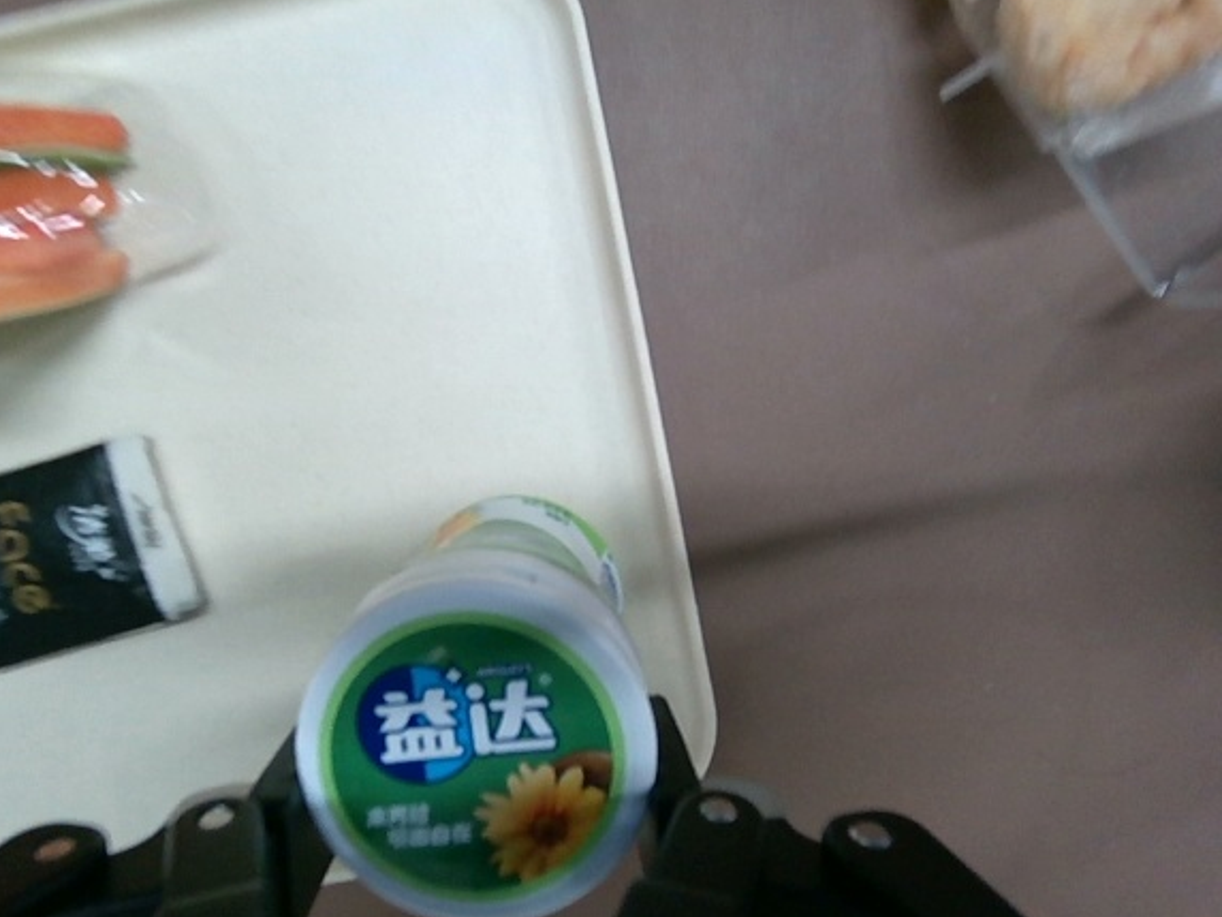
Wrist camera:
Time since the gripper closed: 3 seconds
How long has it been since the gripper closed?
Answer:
3 seconds
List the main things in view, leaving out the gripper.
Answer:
Tray, gum container, black packet, wrapped orange slices, clear rack, bread-like item
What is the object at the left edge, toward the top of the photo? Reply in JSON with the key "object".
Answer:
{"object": "orange and green slices in clear plastic wrapping"}
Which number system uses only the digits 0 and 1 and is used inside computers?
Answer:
Binary
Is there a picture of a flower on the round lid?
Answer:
Yes, there is a yellow flower on the lid.
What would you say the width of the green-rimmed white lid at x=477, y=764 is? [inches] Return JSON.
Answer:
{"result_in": 2.2}
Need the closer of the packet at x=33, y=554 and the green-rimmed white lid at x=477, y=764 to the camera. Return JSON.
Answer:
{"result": "green-rimmed white lid"}
